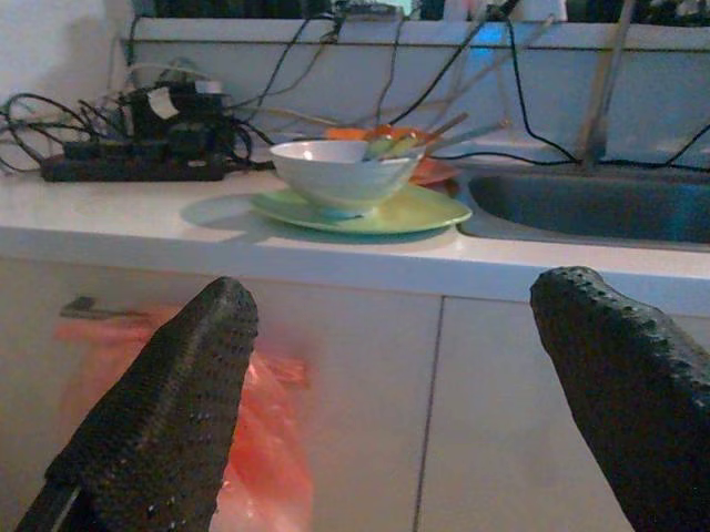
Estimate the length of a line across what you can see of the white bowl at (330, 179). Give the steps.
True size ≈ 12.7 cm
Edges: (283, 179), (407, 179)
Size in pixels = 407 − 283 = 124 px
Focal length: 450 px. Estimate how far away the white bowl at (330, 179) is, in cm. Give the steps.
Distance = focal length × true size / size in pixels = 450 × 12.7 / 124 = 46.1 cm
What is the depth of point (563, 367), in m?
0.088
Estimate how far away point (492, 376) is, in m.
0.444
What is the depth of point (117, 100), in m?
0.798
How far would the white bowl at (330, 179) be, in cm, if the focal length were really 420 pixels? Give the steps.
Distance = focal length × true size / size in pixels = 420 × 12.7 / 124 = 43.0 cm
